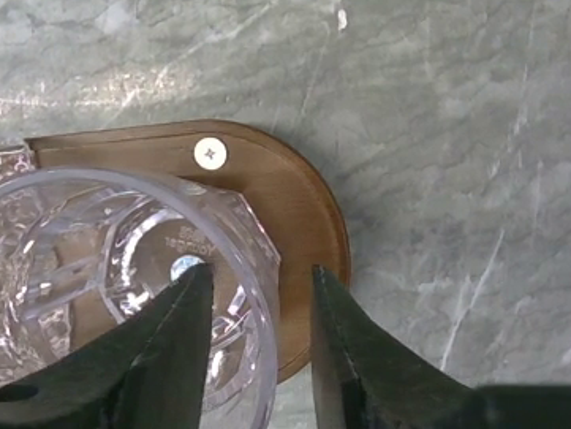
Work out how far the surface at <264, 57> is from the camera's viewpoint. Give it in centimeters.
24
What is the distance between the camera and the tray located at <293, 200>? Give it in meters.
0.22
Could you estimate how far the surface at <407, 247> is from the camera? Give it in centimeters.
24
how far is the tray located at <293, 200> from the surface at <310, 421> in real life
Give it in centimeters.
10
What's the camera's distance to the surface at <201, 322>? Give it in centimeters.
13
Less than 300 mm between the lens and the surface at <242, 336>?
yes
